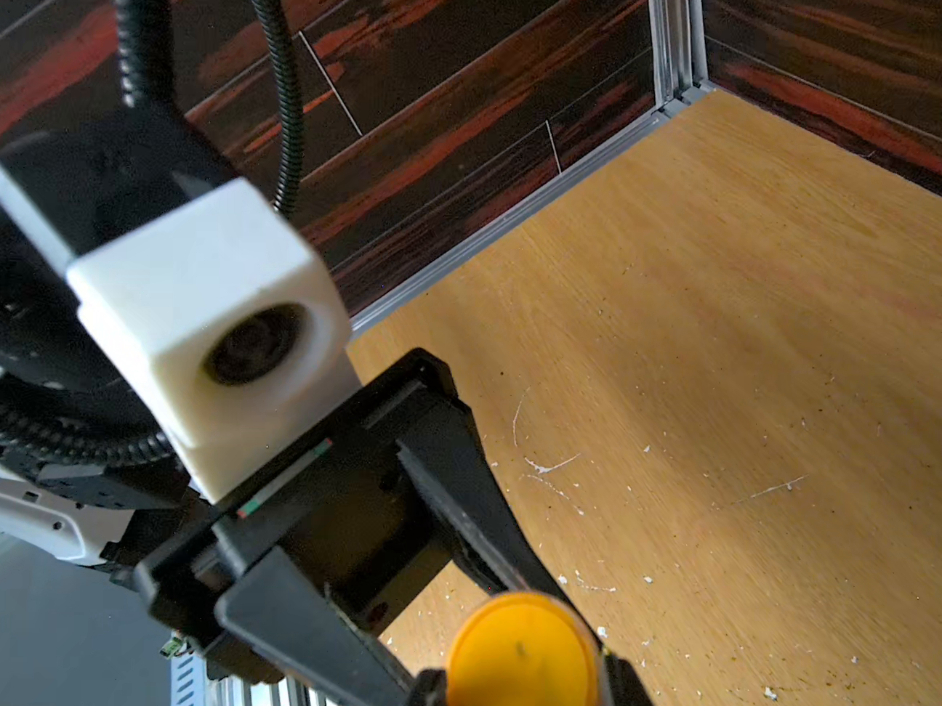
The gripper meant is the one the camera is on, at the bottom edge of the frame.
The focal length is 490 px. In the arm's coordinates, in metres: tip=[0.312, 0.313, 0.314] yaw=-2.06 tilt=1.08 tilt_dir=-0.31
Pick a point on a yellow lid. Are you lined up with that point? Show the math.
Yellow lid: pixel (525, 688)
Spot straight below the gripper: (510, 691)
Offset right in the picture ≈ 0.003 m
Offset up in the picture ≈ 0.001 m
Picture right, in the arm's axes = (cos(yaw), sin(yaw)) = (cos(-2.06), sin(-2.06)) = (-0.470, -0.883)
Picture up, in the arm's axes = (-sin(yaw), cos(yaw)) = (0.883, -0.470)
Move = offset right × picture right + offset up × picture up = 0.003 × (-0.470, -0.883) + 0.001 × (0.883, -0.470) = (-0.001, -0.003) m
Target = tip + move = (0.312, 0.313) + (-0.001, -0.003) = (0.311, 0.310) m
Length of the move = √((-0.001)² + (-0.003)²) = 0.003 m
Lined up (within 0.02 m)? 0.003 < 0.02, so yes
